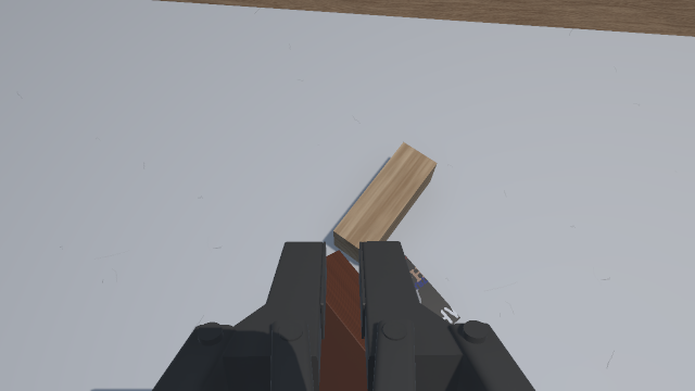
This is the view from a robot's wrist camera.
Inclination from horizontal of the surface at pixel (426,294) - 0°
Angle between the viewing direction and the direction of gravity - 23°
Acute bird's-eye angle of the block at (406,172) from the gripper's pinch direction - 53°
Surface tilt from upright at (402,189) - 90°
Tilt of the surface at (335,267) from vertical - 52°
